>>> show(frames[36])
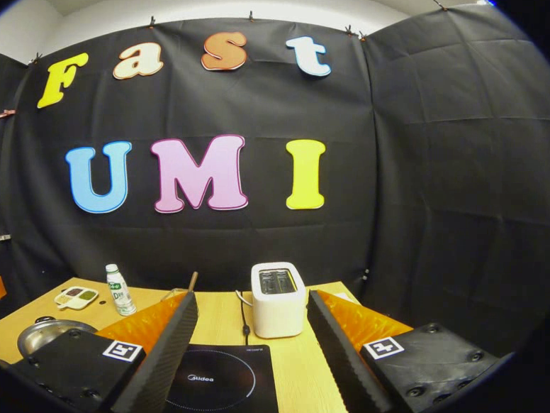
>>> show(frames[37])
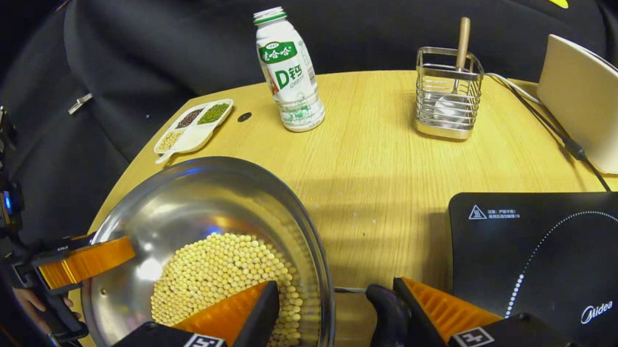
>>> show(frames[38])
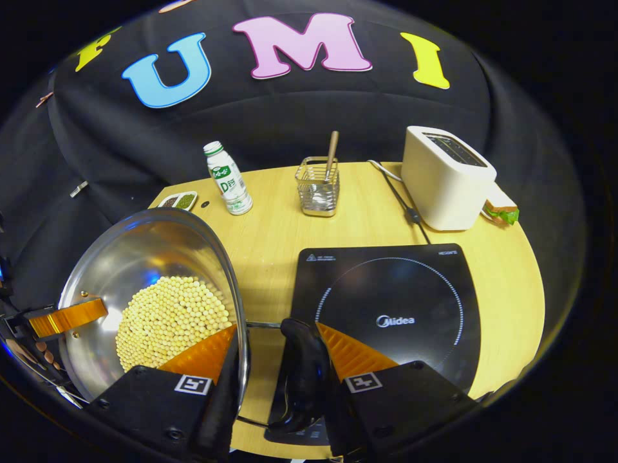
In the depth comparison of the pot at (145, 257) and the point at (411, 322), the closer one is the pot at (145, 257).
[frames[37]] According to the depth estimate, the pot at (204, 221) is 22.3 cm from the camera.
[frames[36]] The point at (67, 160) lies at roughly 67.5 cm from the camera.
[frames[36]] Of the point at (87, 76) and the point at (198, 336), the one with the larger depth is the point at (87, 76).
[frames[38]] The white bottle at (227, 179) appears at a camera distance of 41.1 cm.
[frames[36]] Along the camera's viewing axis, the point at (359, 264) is 103.5 cm out.
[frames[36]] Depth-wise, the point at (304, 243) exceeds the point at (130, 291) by 26.1 cm.
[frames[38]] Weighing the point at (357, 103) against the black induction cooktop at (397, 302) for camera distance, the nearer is the black induction cooktop at (397, 302).
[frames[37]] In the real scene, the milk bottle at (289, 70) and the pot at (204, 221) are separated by 22.2 cm, point to point.
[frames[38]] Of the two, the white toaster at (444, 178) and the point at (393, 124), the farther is the point at (393, 124).
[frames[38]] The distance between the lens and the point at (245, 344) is 8.9 cm.
